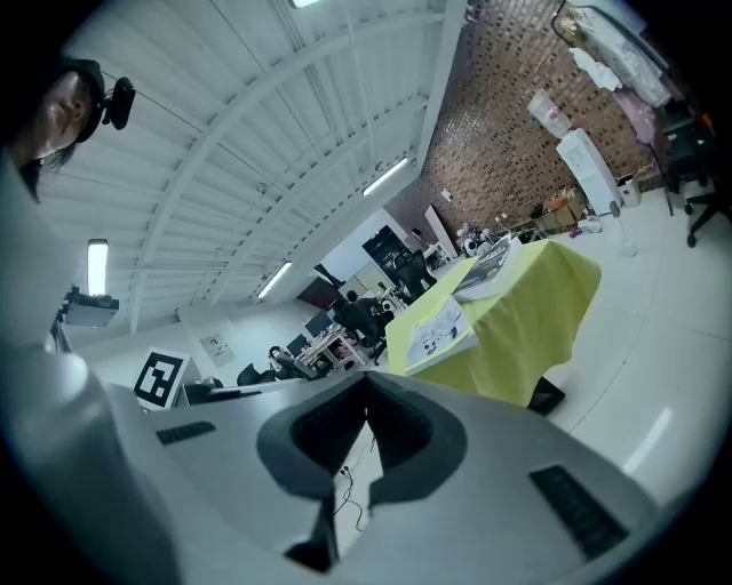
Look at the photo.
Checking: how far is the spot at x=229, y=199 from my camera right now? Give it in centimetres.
170.2cm.
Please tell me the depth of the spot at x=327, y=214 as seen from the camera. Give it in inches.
150.2in.
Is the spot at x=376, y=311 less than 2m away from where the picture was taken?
No.
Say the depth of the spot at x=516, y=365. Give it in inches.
14.9in.
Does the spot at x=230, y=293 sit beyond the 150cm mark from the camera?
Yes.
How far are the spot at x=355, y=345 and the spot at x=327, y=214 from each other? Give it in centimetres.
297.9cm.
